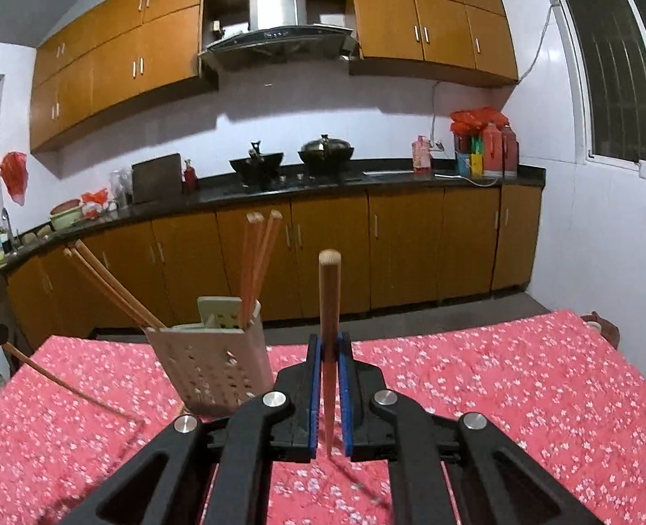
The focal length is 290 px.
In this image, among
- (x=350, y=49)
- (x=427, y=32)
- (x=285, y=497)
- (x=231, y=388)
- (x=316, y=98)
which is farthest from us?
(x=316, y=98)

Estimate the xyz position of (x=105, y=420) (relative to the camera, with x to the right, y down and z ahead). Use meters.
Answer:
(-0.321, 0.227, 0.281)

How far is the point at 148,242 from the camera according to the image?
1.366 m

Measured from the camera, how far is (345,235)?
1.437 meters

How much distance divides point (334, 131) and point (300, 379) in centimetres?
192.0

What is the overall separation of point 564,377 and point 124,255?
1.869 m

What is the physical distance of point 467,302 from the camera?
5.481 feet

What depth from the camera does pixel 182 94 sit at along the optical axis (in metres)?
1.514

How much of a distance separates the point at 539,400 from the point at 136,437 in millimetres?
541

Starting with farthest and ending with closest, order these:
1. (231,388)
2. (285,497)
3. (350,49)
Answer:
(350,49)
(231,388)
(285,497)

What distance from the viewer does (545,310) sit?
4.732 ft

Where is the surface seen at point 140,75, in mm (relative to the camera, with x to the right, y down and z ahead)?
(-1111, -1137, 1199)

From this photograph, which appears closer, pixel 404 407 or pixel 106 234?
pixel 404 407

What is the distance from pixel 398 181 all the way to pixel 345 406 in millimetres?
1450

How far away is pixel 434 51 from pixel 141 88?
1.761 meters

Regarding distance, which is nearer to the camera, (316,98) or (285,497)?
(285,497)

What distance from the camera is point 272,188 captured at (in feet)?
4.655

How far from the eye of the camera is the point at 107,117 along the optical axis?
1.414m

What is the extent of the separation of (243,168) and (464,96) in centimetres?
167.2

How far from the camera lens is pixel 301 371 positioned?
9.1 cm

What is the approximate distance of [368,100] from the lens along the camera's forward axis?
171.3 cm

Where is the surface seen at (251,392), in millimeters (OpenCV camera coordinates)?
(-83, 148, 299)
